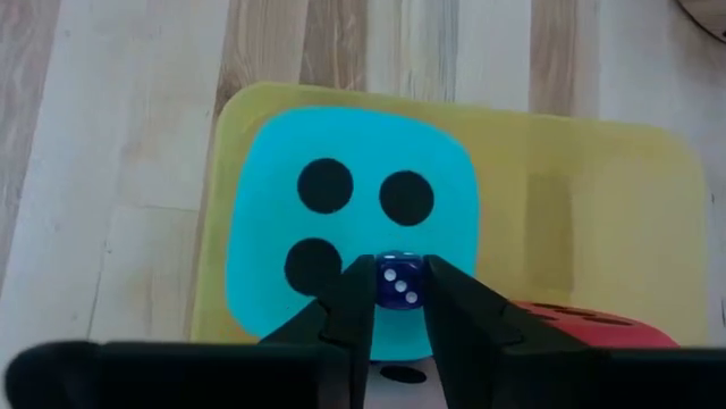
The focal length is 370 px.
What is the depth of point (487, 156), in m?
0.206
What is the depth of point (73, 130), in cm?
18.9
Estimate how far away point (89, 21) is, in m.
0.196
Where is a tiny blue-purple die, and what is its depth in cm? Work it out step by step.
Location: (399, 265)
Endpoints: (399, 251), (399, 309)
Apparent size = 309 − 251 = 58 px
Real size ≈ 1.7 cm
Distance = focal length × real size ÷ apparent size = 370 × 1.7 ÷ 58 = 10.8 cm
